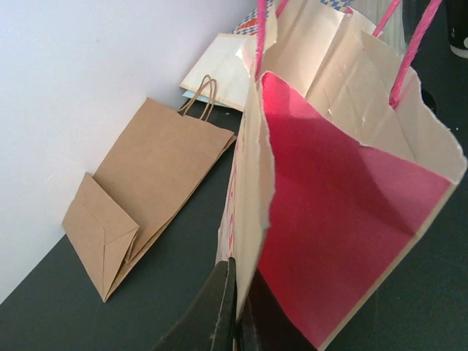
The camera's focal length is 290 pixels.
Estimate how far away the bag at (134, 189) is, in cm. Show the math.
Physical span: about 37.3 cm
Endpoints: (79, 258), (215, 90)
Apparent span = sqrt((215 - 79)^2 + (258 - 90)^2) = 216 px
Distance = focal length * physical span / apparent span = 290 * 37.3 / 216 = 50.1 cm
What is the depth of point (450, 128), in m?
0.299
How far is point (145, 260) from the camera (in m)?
0.401
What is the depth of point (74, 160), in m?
0.548
